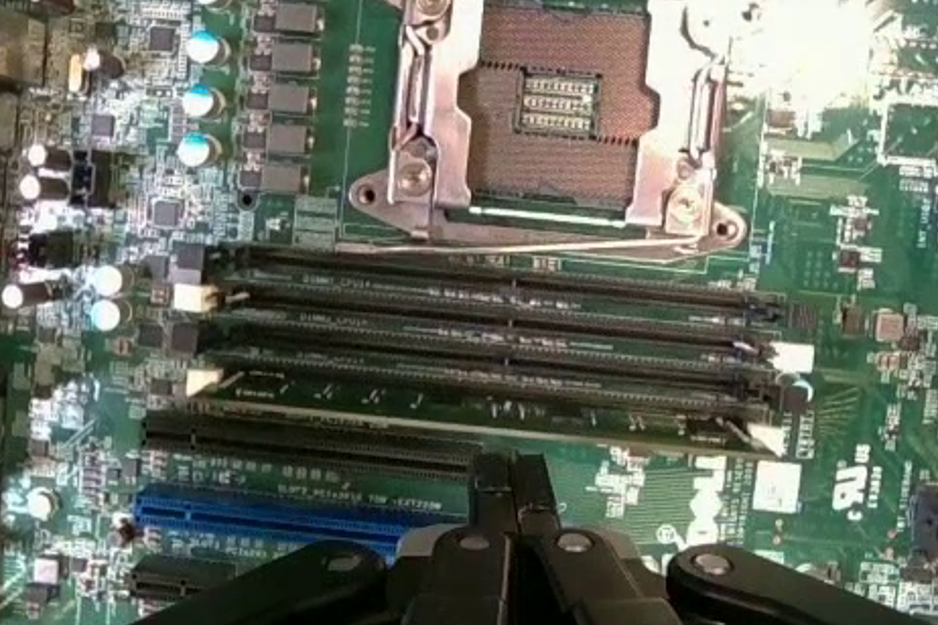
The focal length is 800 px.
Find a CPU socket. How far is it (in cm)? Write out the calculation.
Position in the image: (557, 116)
Edge pixels: (396, 103), (723, 103)
Apparent size = 723 - 396 = 327 px
Actual size ~ 8.3 cm
Distance = focal length * actual size / apparent size = 800 * 8.3 / 327 = 20.3 cm
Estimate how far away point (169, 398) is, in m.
0.216
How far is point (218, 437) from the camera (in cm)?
20.5
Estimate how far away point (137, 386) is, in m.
0.216
